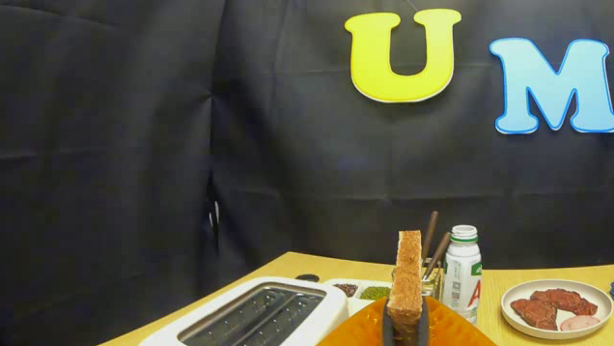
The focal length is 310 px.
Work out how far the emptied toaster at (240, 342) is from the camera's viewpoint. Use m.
approx. 0.208 meters
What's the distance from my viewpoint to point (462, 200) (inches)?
approx. 27.0 inches
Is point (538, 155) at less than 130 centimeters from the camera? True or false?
true
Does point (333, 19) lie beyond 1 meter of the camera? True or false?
false
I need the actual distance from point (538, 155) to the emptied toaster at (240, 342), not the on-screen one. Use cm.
approx. 75.6 centimeters
